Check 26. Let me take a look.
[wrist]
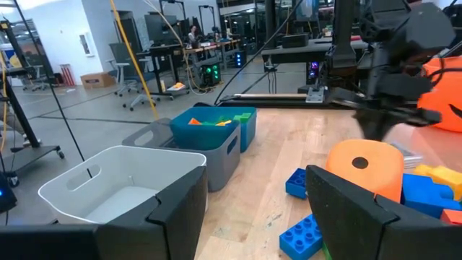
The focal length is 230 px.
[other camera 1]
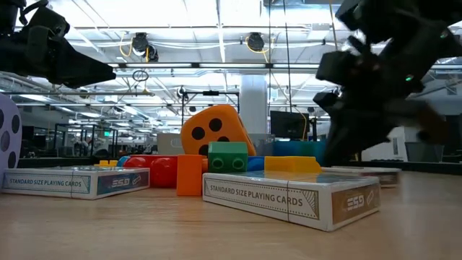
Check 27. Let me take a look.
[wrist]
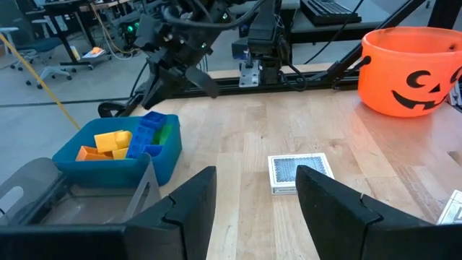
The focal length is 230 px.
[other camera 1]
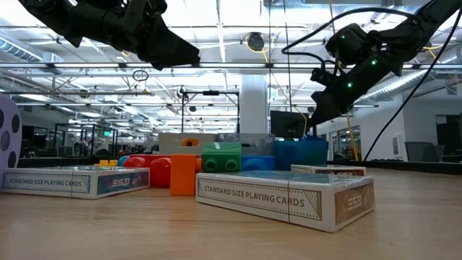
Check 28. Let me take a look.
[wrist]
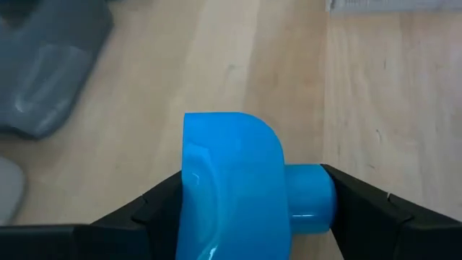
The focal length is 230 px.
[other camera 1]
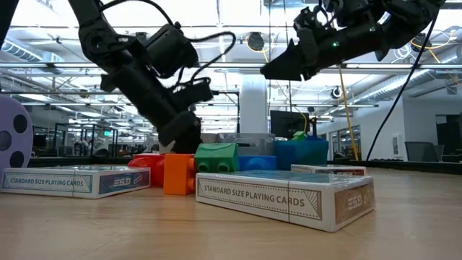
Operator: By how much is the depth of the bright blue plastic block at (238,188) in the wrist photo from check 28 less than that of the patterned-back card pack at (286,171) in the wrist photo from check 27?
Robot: 27.3 cm.
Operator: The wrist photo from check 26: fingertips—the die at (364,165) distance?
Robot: ~21.0 cm.
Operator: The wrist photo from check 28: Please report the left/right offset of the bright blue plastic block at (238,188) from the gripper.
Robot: Left by 0.8 cm.
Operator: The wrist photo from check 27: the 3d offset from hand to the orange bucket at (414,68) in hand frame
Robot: Right by 28.7 cm, up by 2.4 cm and forward by 29.6 cm.
